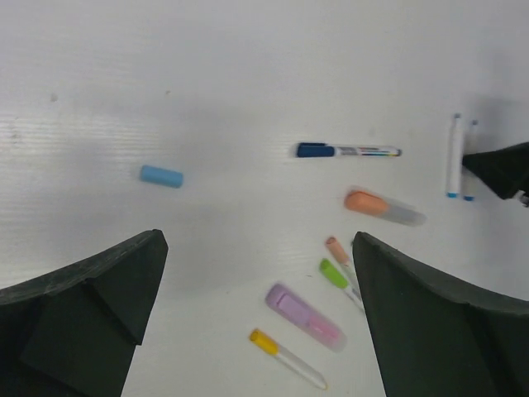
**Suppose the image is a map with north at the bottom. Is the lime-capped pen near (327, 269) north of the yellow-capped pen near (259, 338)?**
No.

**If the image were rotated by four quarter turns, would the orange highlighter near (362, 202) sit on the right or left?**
Right.

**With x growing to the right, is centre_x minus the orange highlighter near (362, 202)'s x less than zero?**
Yes.

